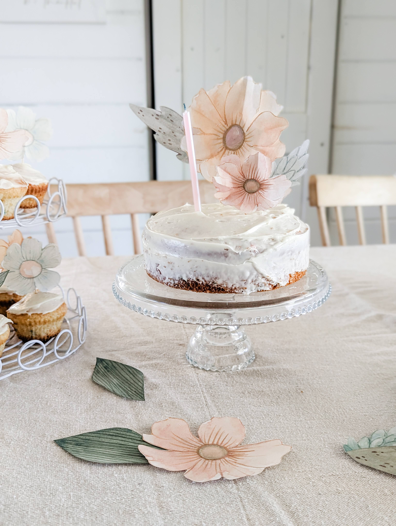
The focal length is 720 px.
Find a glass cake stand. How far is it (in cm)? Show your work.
Pixel: (218, 311)
Endpoints: (115, 297), (322, 303)
Apparent span = √((322 - 115)² + (303 - 297)²) = 207 px
Physical span ≈ 23.2 cm
Depth = focal length · physical span / apparent span = 720 · 23.2 / 207 = 80.7 cm
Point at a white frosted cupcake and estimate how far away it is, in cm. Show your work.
Pixel: (38, 316)
Endpoints: (13, 325), (66, 305)
Apparent span = √((66 - 13)² + (325 - 305)²) = 57 px
Physical span ≈ 6.8 cm
Depth = focal length · physical span / apparent span = 720 · 6.8 / 57 = 85.9 cm
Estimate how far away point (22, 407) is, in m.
0.764
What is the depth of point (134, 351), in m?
0.894
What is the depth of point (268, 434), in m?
0.716
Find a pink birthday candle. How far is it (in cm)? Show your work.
Pixel: (191, 160)
Endpoints: (186, 111), (198, 211)
Apparent span = √((198 - 186)² + (211 - 111)²) = 101 px
Physical span ≈ 11.5 cm
Depth = focal length · physical span / apparent span = 720 · 11.5 / 101 = 82.0 cm
